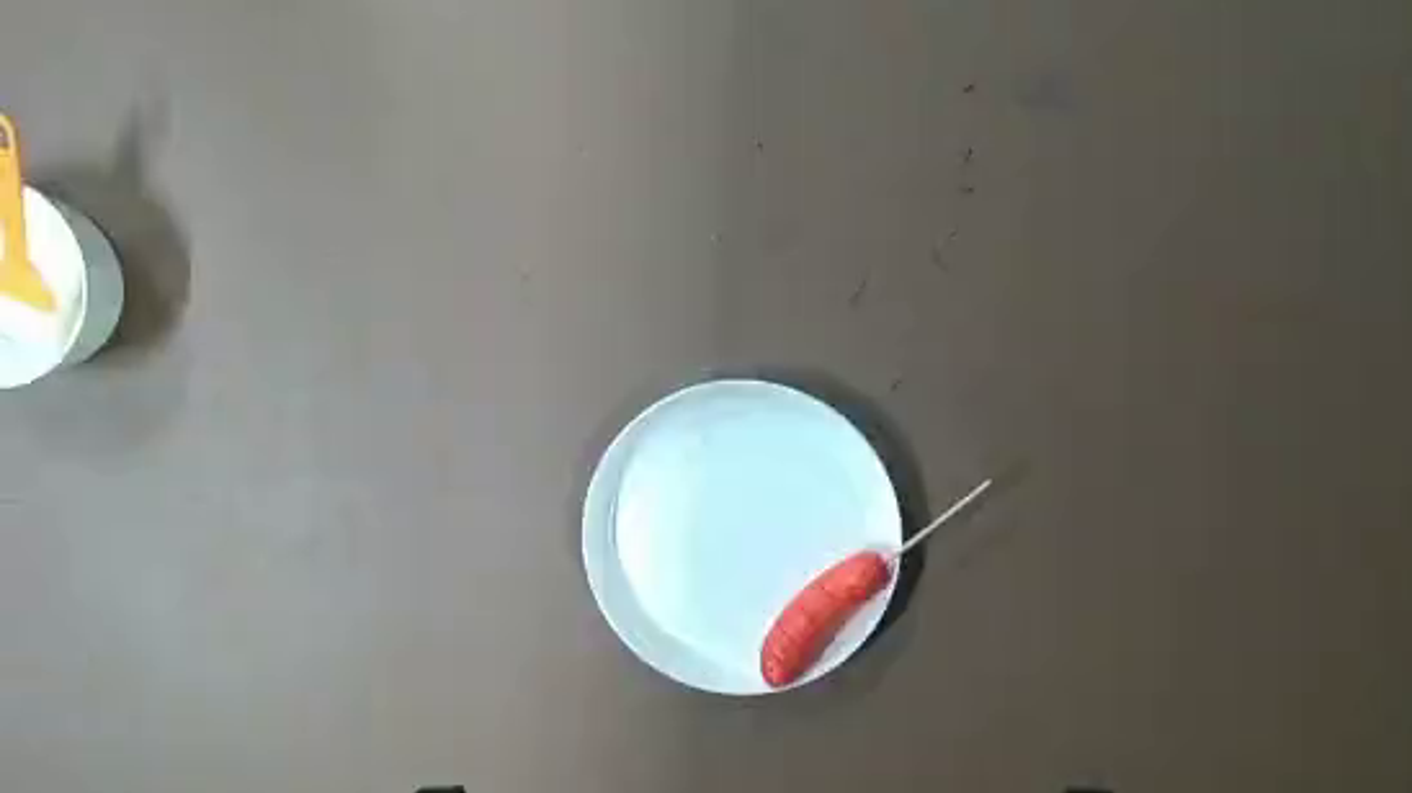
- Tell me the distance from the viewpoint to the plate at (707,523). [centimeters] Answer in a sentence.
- Seen from the camera, the plate at (707,523) lies at a depth of 58.7 centimeters.
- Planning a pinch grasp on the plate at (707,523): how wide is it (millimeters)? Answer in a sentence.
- To fit around the plate at (707,523), the fingers should spread 186 millimeters.
